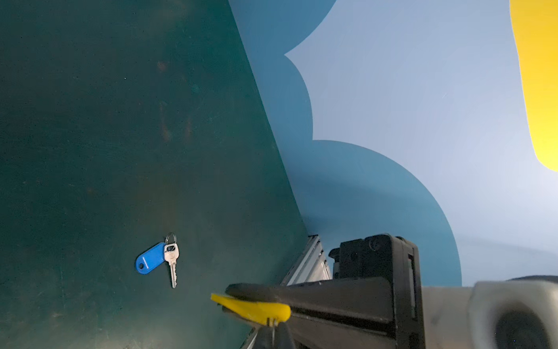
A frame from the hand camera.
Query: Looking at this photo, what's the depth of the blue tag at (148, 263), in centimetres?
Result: Maybe 31.2 cm.
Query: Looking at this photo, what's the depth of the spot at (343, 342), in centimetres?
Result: Maybe 12.4 cm.
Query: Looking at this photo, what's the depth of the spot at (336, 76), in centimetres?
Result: Maybe 65.0 cm.
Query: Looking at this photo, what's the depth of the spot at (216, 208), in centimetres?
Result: Maybe 43.9 cm.
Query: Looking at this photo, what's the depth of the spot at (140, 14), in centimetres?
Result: Maybe 39.7 cm.
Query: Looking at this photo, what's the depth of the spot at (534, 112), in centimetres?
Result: Maybe 52.5 cm.
